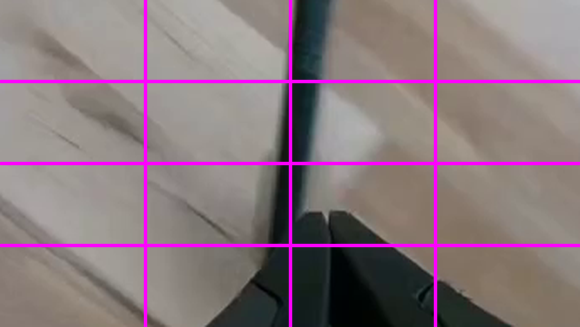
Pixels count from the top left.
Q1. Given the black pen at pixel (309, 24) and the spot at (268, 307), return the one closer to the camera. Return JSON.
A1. {"estimate": "spot at (268, 307)"}

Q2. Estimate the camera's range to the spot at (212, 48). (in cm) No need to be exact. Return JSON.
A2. {"estimate_cm": 18}

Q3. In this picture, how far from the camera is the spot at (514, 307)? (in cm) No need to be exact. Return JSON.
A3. {"estimate_cm": 17}

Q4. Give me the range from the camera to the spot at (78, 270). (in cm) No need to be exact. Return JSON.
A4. {"estimate_cm": 17}

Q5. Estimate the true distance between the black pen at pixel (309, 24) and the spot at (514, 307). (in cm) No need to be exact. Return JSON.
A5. {"estimate_cm": 11}

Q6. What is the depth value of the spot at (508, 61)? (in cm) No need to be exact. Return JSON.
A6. {"estimate_cm": 18}

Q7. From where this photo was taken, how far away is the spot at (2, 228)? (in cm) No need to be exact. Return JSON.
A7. {"estimate_cm": 17}

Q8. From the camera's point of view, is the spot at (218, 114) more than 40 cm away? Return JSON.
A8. {"estimate": false}

